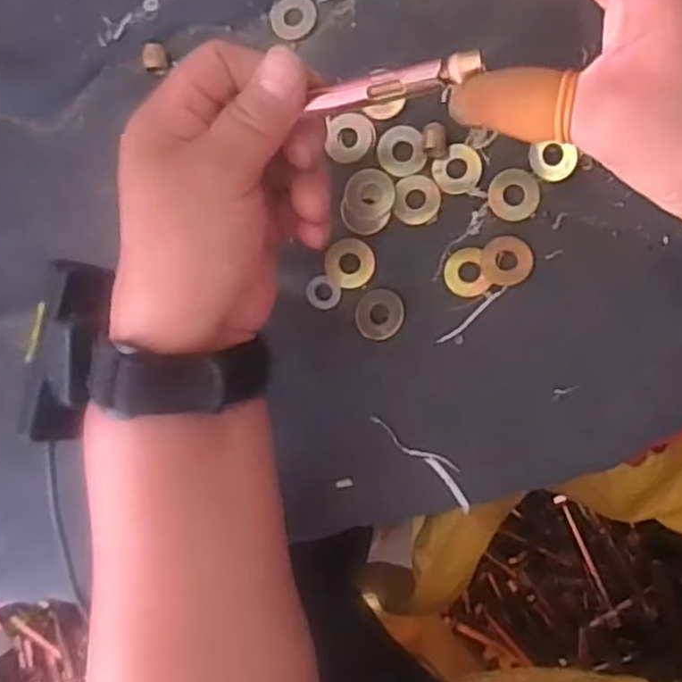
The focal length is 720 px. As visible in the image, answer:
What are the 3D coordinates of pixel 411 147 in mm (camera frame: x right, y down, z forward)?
(36, -96, 346)

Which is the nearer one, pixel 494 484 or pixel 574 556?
pixel 494 484

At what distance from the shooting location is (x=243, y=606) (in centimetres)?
29.3

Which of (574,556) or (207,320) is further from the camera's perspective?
(574,556)

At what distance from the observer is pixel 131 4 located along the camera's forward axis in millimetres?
389

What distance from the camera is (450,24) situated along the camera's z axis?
34.1 cm

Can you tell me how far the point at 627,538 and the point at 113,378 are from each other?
43.0 centimetres

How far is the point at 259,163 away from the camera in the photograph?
266 mm

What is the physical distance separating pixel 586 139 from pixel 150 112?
0.515 feet

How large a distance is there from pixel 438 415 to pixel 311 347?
71mm

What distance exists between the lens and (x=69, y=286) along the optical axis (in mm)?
290

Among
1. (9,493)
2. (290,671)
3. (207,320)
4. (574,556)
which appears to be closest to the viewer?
(207,320)

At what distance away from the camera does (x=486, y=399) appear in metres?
0.331

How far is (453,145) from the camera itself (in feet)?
1.133

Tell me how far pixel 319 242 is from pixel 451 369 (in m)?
0.094

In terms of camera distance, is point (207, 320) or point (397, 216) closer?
point (207, 320)

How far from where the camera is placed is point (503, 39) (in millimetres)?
328

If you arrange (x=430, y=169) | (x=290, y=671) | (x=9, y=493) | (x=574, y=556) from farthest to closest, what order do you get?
1. (x=574, y=556)
2. (x=9, y=493)
3. (x=430, y=169)
4. (x=290, y=671)

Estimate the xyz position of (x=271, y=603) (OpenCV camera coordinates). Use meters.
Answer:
(-0.026, 0.107, 0.306)

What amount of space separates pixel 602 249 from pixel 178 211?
19.0 cm

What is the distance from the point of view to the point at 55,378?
0.290 metres

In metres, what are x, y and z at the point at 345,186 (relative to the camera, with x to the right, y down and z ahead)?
(0.004, -0.077, 0.352)

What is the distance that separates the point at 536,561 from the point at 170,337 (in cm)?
41.3
